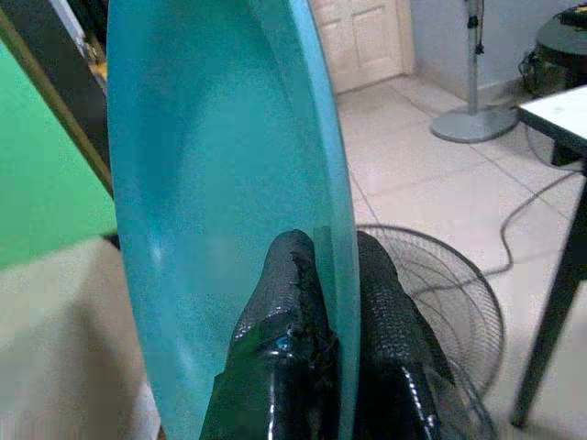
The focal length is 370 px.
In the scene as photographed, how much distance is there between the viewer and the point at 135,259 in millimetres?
203

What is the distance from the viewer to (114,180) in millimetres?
196

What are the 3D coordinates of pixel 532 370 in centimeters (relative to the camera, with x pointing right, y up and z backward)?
(39.0, -25.3, -60.9)

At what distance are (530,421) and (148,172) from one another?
0.816 metres

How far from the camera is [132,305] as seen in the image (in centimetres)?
20.3

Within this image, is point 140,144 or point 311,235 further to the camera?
point 140,144

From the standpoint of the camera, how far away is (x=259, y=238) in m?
0.126

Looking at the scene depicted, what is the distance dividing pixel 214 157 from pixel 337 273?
9.3cm

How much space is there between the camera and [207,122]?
0.138m

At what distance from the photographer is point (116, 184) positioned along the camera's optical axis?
0.644 ft

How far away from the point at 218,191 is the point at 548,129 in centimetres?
36.7

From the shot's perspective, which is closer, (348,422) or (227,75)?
(348,422)

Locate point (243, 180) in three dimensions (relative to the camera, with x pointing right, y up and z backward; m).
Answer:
(-0.017, 0.012, -0.127)

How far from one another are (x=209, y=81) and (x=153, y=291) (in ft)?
0.408

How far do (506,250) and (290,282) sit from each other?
109.0 cm

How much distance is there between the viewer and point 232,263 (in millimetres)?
150

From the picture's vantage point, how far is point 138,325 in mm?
200

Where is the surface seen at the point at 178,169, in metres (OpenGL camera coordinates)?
(-0.054, 0.022, -0.173)

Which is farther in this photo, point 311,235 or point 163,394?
point 163,394

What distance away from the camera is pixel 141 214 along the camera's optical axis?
0.660 feet

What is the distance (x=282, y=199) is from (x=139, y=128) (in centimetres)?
10.8

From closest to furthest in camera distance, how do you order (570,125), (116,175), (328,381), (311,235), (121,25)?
(328,381) < (311,235) < (121,25) < (116,175) < (570,125)

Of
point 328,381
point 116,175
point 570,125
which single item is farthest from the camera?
point 570,125
